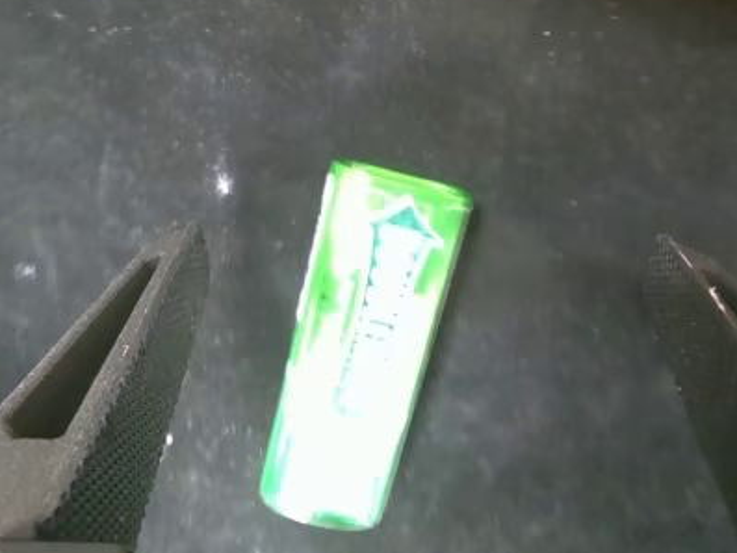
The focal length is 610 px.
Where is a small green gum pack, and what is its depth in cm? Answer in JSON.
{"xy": [368, 351], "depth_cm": 13.0}
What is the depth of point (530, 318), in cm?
14.7
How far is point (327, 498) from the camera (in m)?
0.14
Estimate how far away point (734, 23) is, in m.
0.13
